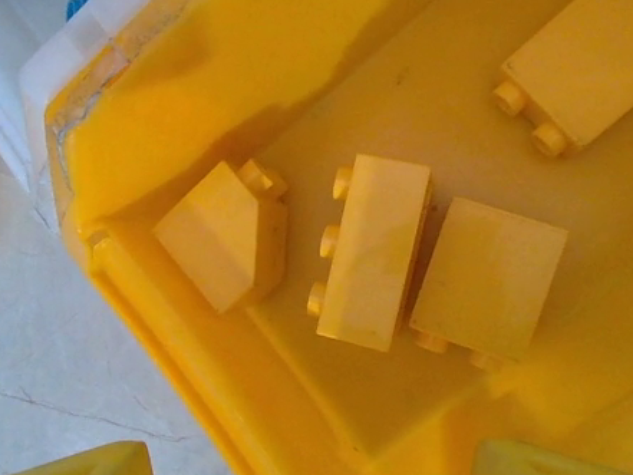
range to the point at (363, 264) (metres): 0.14
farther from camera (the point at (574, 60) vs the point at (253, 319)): point at (253, 319)
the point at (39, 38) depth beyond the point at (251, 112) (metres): 0.04
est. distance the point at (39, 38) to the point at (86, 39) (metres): 0.11
